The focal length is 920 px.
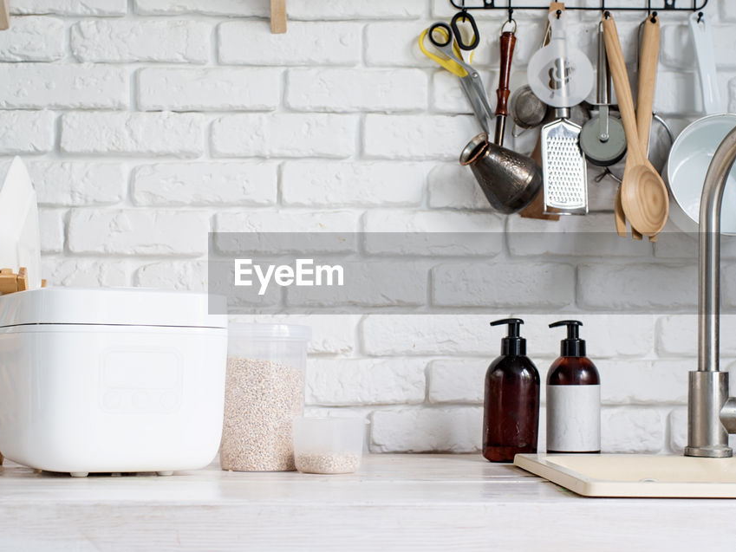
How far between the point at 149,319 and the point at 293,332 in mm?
223

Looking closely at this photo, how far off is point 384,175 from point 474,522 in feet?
2.45

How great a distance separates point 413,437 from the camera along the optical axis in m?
1.48

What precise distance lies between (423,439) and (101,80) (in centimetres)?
79

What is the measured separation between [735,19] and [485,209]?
536 millimetres

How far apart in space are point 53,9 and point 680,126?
1056mm

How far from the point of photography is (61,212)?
4.86ft

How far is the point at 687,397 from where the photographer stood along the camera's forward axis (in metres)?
1.47

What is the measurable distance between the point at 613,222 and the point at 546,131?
193 mm

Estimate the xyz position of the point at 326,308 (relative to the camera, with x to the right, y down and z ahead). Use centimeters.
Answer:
(-7, 5, 150)

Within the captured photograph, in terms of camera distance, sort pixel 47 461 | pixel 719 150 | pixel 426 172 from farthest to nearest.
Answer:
pixel 426 172 → pixel 719 150 → pixel 47 461

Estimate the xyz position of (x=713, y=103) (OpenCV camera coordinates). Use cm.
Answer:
(57, -28, 150)

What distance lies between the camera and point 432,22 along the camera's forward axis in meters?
1.52

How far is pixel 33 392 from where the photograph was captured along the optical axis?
104 cm

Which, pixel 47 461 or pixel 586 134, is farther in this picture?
pixel 586 134

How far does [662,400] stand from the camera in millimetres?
1501

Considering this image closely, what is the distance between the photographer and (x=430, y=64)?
152 centimetres

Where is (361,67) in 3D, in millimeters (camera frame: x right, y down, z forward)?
(-11, -346, 1519)

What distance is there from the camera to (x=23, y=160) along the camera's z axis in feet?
4.85

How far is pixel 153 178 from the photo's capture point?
149cm

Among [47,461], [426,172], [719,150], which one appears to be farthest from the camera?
[426,172]

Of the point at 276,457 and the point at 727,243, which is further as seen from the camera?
the point at 727,243

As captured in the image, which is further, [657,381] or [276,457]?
[657,381]
